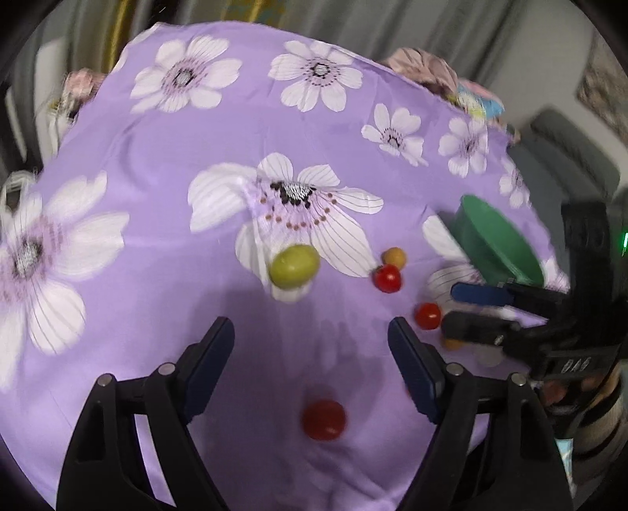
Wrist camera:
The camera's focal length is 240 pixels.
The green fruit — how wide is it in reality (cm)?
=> Probably around 4.5 centimetres.
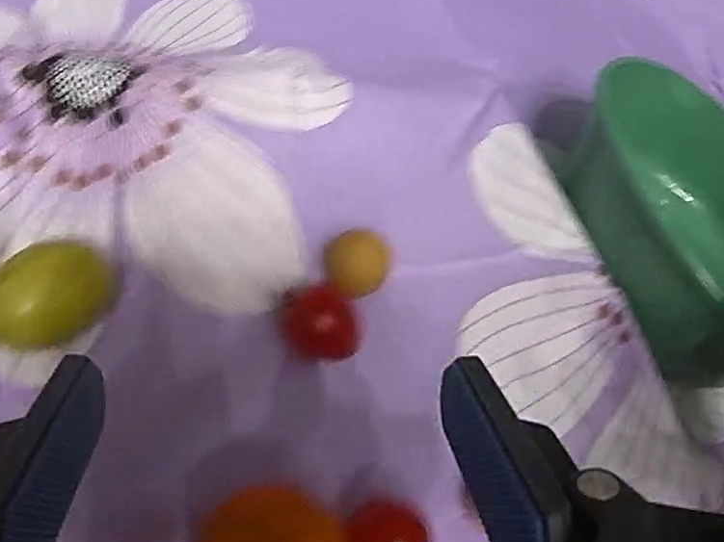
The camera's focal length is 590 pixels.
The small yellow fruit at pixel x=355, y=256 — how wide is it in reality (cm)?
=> Probably around 2.7 centimetres.
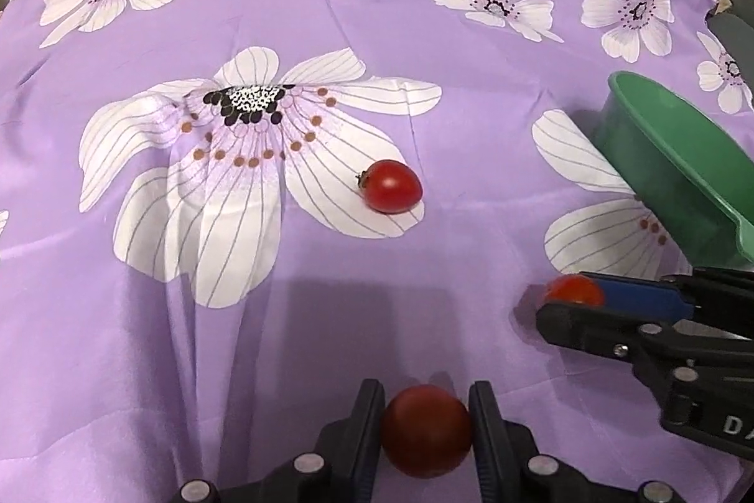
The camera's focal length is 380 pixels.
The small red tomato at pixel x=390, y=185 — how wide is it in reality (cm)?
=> Probably around 2.9 centimetres.
